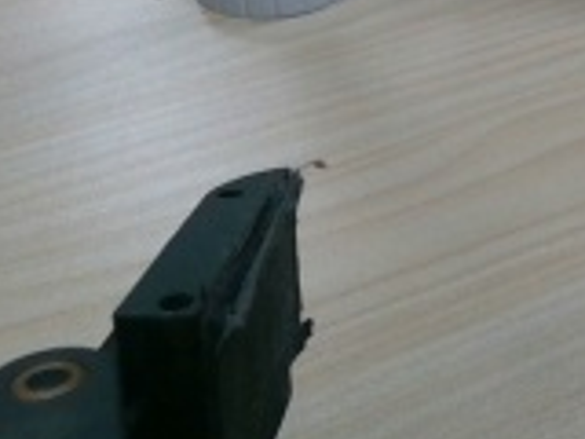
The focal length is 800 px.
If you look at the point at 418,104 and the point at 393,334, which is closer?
the point at 393,334

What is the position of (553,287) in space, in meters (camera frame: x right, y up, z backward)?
(0.057, -0.015, -0.167)

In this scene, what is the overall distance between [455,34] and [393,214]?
3.55 inches

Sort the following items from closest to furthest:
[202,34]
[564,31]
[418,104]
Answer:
[418,104]
[564,31]
[202,34]

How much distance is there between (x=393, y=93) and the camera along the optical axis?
0.758 ft

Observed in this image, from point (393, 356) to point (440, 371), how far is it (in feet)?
0.033

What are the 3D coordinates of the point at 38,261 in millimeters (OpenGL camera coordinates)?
(-56, -9, -194)

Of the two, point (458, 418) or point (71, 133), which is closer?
point (458, 418)

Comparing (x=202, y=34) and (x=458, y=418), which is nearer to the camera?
(x=458, y=418)

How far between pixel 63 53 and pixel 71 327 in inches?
4.80

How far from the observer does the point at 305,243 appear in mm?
188

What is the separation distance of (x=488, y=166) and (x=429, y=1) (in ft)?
0.308

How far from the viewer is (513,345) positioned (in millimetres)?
157

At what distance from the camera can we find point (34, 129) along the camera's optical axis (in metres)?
0.236

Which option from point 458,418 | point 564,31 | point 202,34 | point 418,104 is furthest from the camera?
point 202,34

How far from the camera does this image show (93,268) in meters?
0.189

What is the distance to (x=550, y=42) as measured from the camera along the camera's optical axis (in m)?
0.243

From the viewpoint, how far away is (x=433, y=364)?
156 millimetres

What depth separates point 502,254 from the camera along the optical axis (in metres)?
0.176

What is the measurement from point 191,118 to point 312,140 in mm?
37

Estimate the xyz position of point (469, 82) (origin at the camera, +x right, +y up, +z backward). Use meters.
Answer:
(0.053, 0.041, -0.230)

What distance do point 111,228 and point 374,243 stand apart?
6.3cm

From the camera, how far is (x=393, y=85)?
0.233 metres
